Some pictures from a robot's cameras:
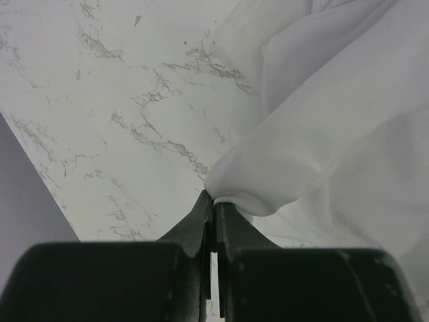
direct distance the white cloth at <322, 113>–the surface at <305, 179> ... 4.0 centimetres.
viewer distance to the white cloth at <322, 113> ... 15.5 centimetres.
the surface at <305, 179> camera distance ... 15.4 centimetres.
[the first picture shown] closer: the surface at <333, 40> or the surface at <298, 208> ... The surface at <333, 40>.
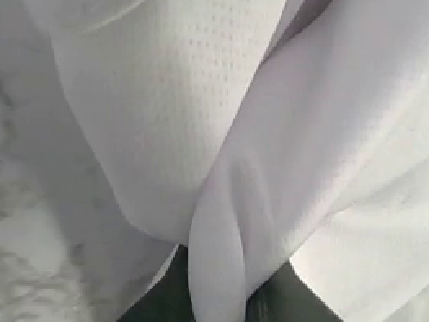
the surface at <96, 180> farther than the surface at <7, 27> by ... 3.5 centimetres.
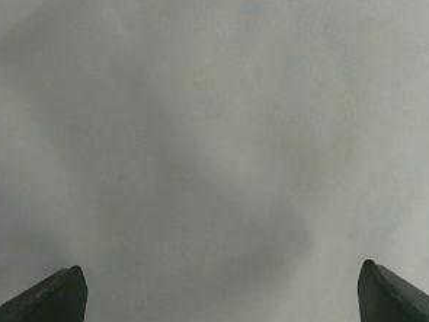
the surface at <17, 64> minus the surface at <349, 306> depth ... -3.3 centimetres.
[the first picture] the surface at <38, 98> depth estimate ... 36.4 centimetres.
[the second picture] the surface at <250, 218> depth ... 11.0 centimetres.
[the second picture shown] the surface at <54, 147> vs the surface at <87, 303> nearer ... The surface at <54, 147>.
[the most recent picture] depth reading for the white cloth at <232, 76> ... 15.3 centimetres.
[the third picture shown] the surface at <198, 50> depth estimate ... 15.0 centimetres.
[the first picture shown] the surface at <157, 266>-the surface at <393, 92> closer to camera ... The surface at <157, 266>.
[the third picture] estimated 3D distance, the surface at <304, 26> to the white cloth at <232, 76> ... 2.4 centimetres.
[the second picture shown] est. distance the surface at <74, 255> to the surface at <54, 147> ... 3.3 centimetres.
